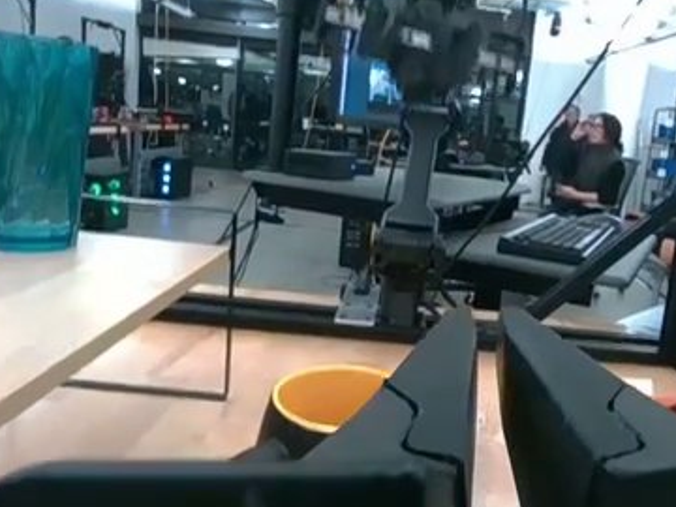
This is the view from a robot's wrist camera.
Q1. Estimate how far from the lens pixel (269, 10) is. Use cm. Roughly is fine. Number only.
A1. 501

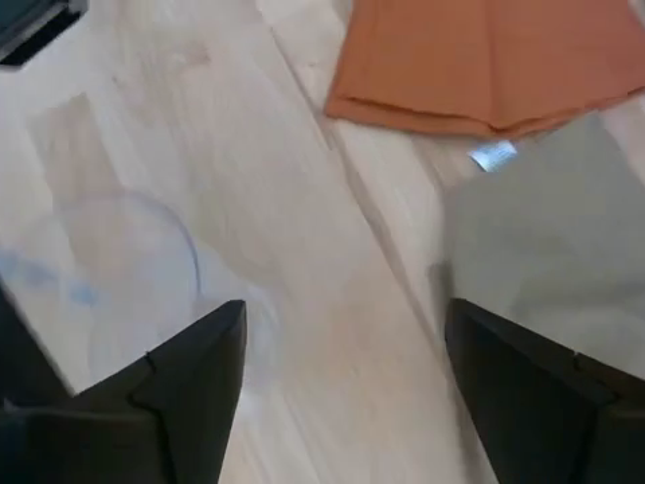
Q2. Estimate how far from the lens pixel (518, 133) is. Use cm. Roughly is fine. Number only.
A2. 27

